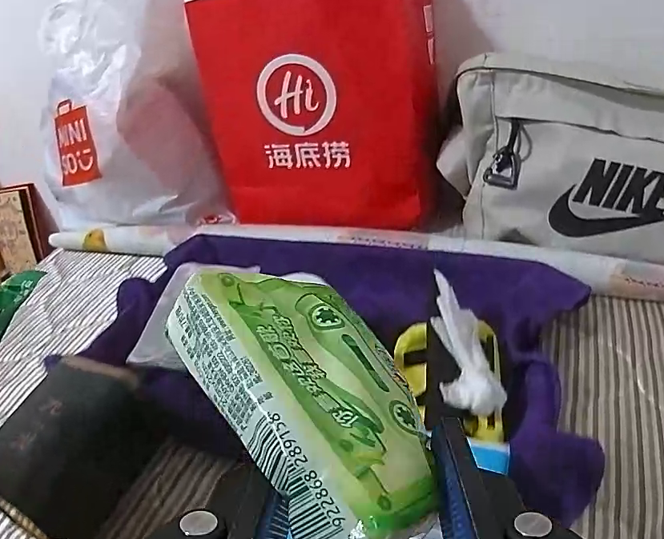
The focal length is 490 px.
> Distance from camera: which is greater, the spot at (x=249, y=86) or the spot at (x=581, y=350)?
the spot at (x=249, y=86)
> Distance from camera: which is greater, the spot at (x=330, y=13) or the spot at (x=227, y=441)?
the spot at (x=330, y=13)
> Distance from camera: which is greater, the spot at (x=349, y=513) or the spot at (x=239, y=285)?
the spot at (x=239, y=285)
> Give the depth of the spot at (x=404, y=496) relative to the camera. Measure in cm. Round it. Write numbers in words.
nine centimetres
